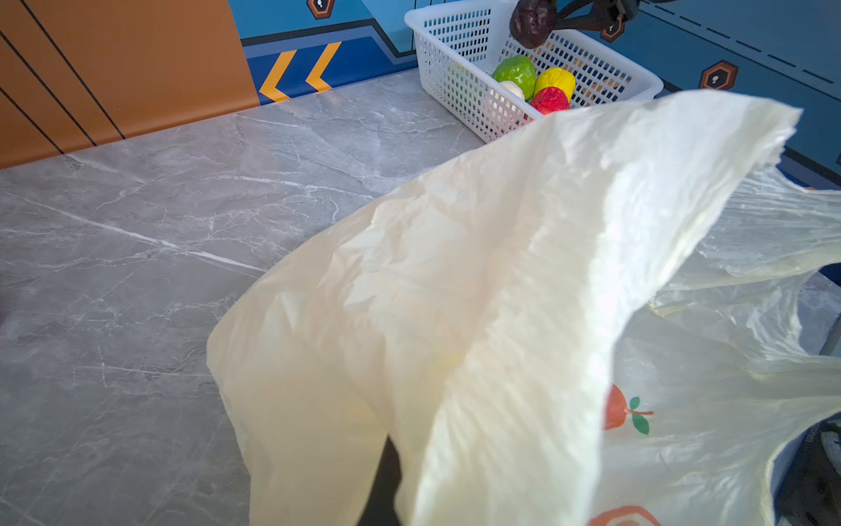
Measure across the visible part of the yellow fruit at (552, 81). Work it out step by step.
Actual span ≈ 6.2 cm
Opposite edges: (537, 78), (575, 86)
Span in the image = √((575 - 537)² + (86 - 78)²) = 39 px
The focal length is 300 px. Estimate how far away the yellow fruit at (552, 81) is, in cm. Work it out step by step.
Distance from the camera = focal length · actual span / span in the image = 300 · 6.2 / 39 = 47.7 cm
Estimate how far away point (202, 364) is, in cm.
27.4
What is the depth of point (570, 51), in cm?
52.2
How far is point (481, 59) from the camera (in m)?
0.618
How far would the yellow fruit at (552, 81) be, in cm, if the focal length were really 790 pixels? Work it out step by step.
Distance from the camera = focal length · actual span / span in the image = 790 · 6.2 / 39 = 125.6 cm
